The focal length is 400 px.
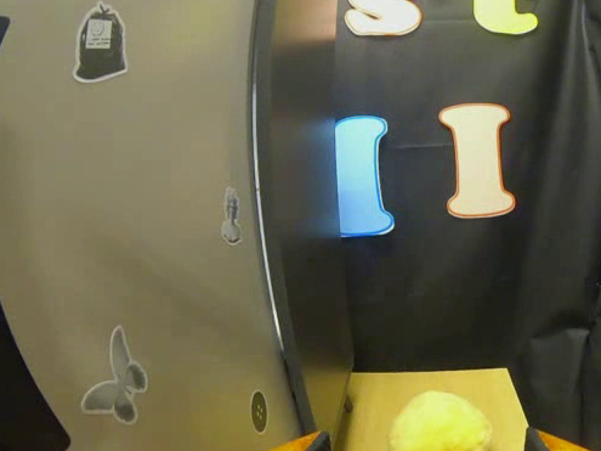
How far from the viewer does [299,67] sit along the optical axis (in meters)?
0.447

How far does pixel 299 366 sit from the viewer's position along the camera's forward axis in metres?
0.381

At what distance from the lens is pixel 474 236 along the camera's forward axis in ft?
2.727

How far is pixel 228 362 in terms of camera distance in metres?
0.282

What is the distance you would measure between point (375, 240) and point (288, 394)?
565 mm

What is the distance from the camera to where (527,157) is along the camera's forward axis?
79.4 cm

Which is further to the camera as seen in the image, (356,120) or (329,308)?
(356,120)

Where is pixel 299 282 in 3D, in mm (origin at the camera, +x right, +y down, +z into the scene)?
(-2, 69, 420)

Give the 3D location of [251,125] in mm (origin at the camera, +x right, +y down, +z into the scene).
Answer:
(-51, -106, 360)

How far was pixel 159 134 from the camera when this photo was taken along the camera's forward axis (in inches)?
8.96

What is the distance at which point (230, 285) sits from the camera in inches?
12.02

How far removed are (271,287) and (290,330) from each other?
53 mm

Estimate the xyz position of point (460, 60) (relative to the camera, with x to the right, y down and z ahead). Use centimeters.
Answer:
(35.2, -47.8, 82.5)

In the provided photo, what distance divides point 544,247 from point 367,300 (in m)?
0.455

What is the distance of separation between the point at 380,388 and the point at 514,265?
457 mm

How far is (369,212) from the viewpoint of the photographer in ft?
2.749

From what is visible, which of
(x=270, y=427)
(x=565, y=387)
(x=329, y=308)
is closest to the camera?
(x=270, y=427)

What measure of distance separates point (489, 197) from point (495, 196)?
0.61 inches

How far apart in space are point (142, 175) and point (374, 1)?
0.949 metres

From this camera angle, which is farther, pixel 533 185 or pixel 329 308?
pixel 533 185

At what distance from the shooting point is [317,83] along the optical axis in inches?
22.09

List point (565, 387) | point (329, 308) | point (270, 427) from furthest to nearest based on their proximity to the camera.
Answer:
point (565, 387)
point (329, 308)
point (270, 427)

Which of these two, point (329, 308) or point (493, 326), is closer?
point (329, 308)
